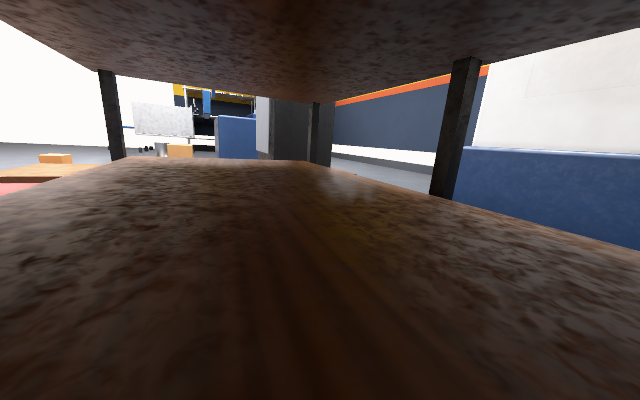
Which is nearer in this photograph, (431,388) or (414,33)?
(431,388)

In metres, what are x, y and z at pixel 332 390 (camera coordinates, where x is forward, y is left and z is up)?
(0.174, -0.009, -0.145)

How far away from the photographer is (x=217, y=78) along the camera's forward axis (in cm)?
138.1

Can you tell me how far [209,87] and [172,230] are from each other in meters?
1.60

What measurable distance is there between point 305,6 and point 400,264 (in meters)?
0.65

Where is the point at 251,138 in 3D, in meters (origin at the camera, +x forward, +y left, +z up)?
(4.398, 1.317, 1.183)

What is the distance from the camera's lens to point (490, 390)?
182mm

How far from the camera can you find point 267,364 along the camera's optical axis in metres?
0.19

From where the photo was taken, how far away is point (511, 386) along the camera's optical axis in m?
0.19

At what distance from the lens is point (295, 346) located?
0.21 meters

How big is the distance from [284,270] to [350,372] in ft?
0.54

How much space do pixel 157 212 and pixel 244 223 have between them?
0.21 meters

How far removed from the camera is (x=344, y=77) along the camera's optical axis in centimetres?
117.2

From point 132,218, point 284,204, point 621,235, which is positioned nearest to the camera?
point 132,218

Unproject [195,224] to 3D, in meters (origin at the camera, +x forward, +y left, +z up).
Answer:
(0.471, 0.256, -0.050)

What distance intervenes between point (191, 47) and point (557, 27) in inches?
46.45

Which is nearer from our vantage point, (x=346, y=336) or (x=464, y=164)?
(x=346, y=336)

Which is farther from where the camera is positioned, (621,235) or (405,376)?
(621,235)

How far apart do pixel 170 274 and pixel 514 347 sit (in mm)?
397

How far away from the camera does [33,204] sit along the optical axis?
1.703 feet

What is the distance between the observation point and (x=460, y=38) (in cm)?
68.4

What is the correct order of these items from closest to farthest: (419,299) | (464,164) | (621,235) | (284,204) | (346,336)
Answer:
(346,336), (419,299), (284,204), (621,235), (464,164)

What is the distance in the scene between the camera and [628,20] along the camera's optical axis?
0.54 meters
